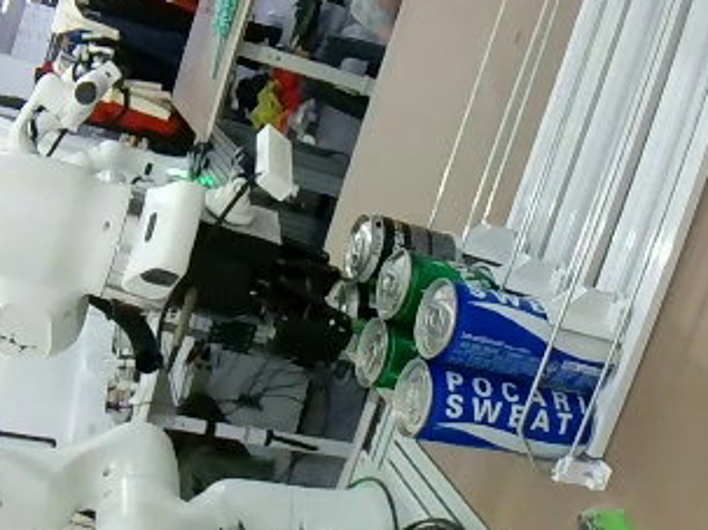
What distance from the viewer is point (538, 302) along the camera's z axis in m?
0.570

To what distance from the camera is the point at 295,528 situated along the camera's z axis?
1.055 metres

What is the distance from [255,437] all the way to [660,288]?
2.549 meters

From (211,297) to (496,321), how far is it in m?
0.217

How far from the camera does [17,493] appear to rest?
941mm

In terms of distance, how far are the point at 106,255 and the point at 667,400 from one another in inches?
15.56

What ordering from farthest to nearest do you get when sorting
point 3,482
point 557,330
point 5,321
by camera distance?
1. point 3,482
2. point 5,321
3. point 557,330

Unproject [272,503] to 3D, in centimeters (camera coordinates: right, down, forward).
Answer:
(-10.8, 30.6, 106.3)

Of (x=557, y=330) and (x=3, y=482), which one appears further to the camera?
(x=3, y=482)

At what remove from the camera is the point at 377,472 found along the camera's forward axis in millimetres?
1202

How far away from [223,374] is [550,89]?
2770 millimetres

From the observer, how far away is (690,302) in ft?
1.695

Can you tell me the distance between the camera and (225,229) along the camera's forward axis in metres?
0.604

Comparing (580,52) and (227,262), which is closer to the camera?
(227,262)

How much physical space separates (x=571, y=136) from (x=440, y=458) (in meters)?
0.316

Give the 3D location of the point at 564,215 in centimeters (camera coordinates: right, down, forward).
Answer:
(16.7, -4.0, 66.2)

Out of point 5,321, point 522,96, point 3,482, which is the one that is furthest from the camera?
point 3,482

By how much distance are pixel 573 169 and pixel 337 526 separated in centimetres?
62.5

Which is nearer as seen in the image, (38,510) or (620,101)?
(620,101)

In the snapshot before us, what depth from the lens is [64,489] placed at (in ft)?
3.193

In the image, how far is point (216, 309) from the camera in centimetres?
62.7

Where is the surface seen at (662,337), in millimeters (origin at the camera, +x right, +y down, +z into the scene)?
(204, 46, 535)

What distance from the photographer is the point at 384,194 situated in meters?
1.034
